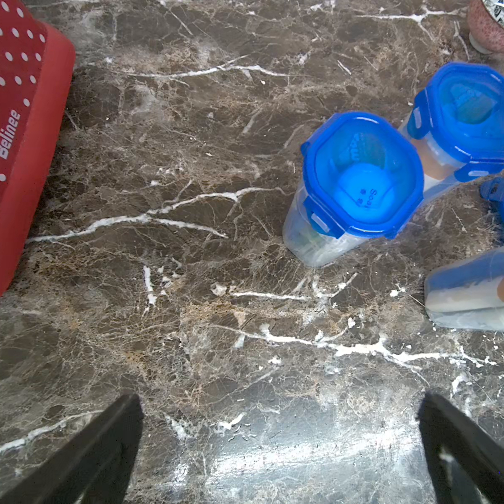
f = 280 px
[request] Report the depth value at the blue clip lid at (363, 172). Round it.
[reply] 19 cm
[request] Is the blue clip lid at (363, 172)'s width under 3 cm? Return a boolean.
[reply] false
